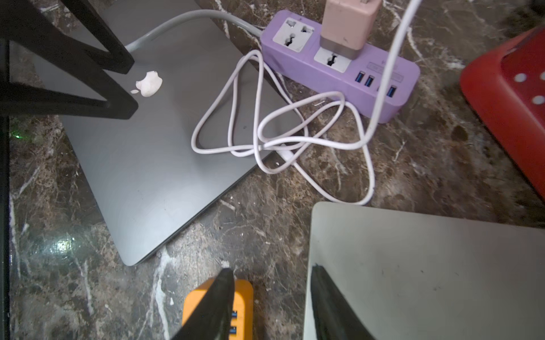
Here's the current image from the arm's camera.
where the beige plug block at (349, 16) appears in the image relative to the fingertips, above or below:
above
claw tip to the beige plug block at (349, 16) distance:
19 cm
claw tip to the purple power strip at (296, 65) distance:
19 cm
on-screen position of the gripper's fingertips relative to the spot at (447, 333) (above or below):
above
